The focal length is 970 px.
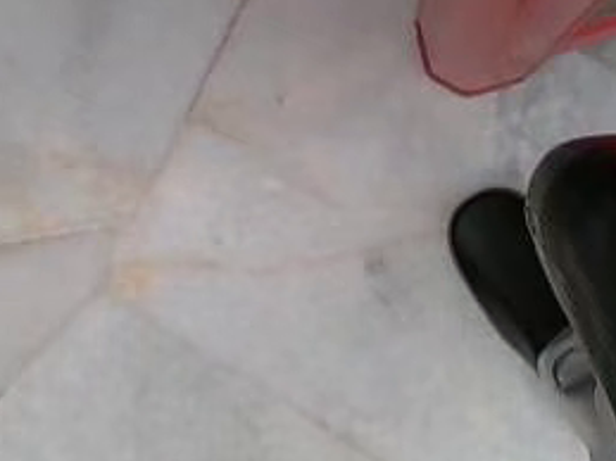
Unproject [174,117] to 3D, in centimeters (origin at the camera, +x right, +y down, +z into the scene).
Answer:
(-9.7, -8.2, 69.9)

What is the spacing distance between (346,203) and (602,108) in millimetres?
180

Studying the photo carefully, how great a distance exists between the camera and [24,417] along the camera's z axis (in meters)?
0.741

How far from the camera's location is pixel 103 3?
0.695 meters

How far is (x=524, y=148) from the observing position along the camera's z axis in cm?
67.1

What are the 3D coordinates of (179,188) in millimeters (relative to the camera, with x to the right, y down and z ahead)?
(-94, -30, 704)

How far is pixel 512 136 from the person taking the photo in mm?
671

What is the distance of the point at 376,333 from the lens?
27.44 inches

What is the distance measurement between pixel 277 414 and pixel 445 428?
117 mm

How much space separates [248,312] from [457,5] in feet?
1.007

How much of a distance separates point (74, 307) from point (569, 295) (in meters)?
0.655

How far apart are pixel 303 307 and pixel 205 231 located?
8.8cm

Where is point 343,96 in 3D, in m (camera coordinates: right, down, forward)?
(0.024, -0.094, 0.682)

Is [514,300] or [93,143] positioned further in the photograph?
[93,143]

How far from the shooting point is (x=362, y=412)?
0.705m

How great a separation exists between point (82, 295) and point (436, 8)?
34.8 centimetres

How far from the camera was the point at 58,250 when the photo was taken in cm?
72.2

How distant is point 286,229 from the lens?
0.697 m

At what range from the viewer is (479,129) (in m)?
0.673

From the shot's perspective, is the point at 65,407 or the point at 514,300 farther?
the point at 65,407
